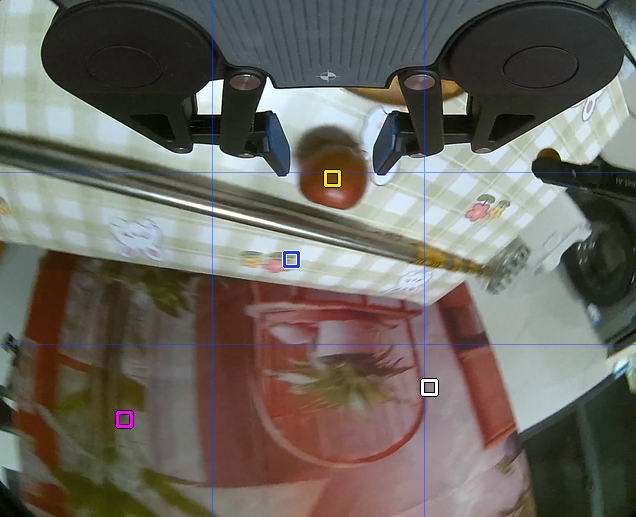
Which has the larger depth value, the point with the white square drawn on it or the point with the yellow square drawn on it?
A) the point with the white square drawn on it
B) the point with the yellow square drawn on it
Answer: A
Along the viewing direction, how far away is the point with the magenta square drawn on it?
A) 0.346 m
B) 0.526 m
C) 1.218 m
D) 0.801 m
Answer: A
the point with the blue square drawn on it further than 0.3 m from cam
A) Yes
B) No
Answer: A
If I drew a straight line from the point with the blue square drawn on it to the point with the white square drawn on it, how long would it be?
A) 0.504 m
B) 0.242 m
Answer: A
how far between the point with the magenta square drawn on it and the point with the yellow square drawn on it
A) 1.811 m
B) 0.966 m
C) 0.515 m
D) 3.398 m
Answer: C
